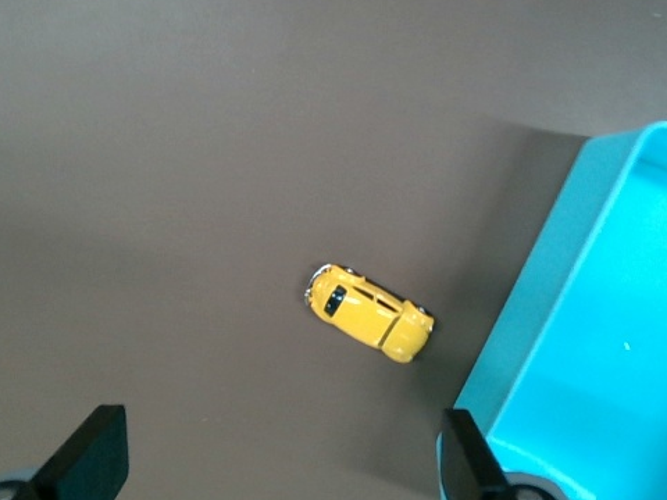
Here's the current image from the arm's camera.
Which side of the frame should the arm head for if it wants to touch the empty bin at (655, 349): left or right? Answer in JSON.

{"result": "right"}

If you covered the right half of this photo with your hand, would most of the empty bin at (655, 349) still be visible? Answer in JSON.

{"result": "no"}

